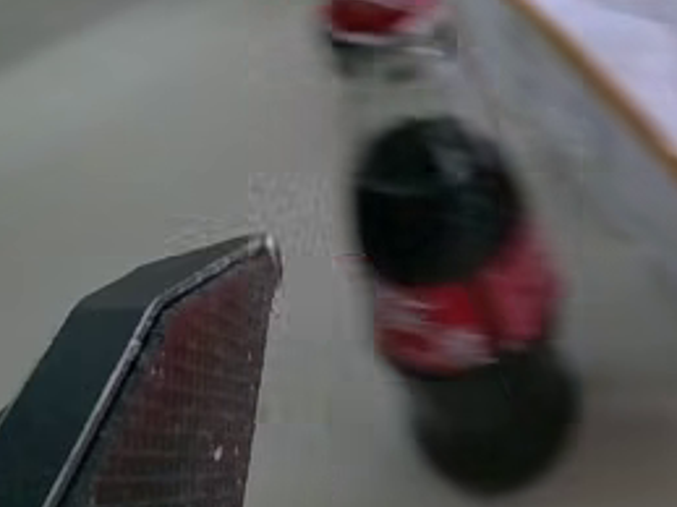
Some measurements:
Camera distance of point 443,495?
0.333 m.
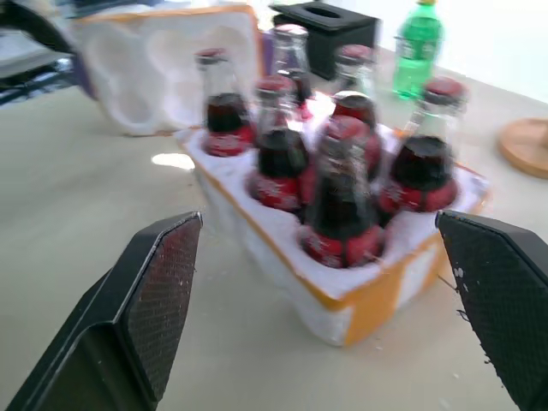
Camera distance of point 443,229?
0.099 m.
